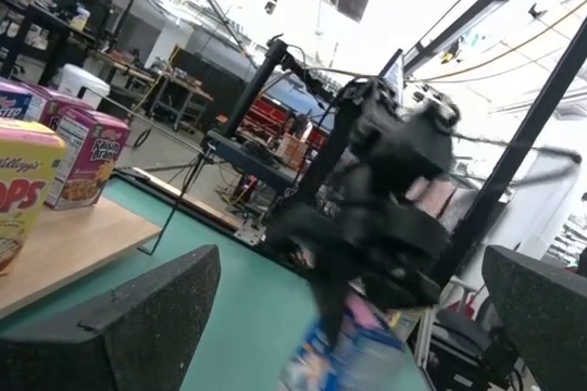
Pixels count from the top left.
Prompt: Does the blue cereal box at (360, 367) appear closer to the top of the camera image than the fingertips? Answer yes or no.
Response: no

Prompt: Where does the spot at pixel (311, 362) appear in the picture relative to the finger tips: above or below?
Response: below

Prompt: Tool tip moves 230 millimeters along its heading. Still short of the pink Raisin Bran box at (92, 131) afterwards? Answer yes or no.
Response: yes

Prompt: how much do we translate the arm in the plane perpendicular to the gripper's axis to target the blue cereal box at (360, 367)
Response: right: 21 millimeters, then down: 169 millimeters

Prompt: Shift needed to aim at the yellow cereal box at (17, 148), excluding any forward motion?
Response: left: 224 millimeters, then up: 6 millimeters

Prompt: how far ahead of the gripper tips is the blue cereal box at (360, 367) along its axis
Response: about 123 millimeters

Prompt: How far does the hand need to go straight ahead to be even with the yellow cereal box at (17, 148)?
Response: about 145 millimeters

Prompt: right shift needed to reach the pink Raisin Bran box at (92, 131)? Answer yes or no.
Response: no

